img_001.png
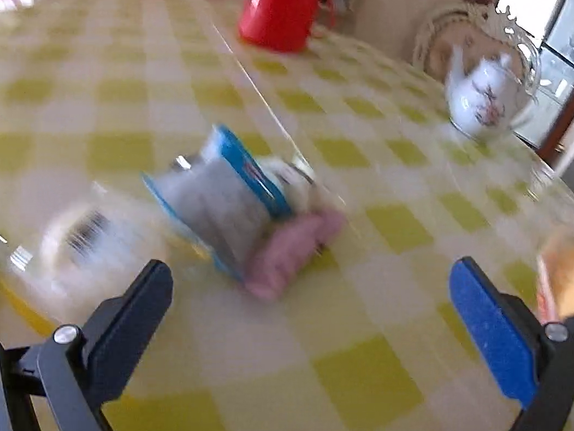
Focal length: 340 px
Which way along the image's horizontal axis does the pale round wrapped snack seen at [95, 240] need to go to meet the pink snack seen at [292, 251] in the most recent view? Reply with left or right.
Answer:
right
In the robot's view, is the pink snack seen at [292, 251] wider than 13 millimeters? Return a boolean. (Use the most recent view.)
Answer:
True
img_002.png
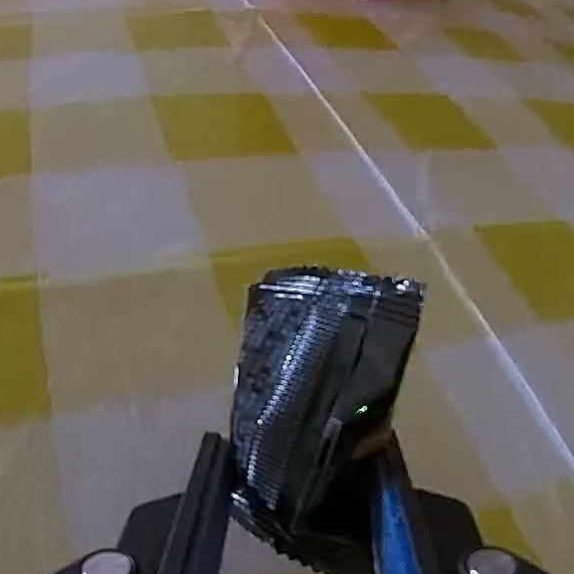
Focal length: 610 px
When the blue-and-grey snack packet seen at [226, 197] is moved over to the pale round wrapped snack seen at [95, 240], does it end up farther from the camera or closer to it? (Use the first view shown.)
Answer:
closer
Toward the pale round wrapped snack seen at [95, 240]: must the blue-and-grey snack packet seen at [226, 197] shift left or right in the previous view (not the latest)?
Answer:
left
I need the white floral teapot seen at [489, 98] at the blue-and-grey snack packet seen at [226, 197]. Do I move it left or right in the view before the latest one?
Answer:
left
